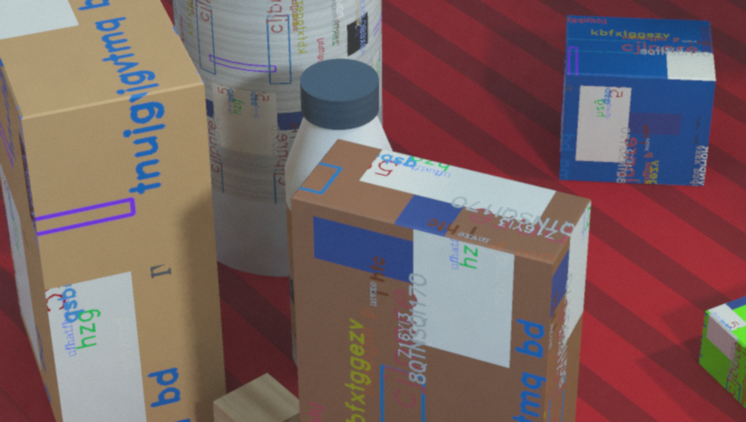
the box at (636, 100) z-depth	88.7 cm
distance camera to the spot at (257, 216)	84.3 cm
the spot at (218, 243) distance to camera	86.4 cm
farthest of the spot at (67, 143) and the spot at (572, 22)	The spot at (572, 22)
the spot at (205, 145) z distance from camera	70.6 cm
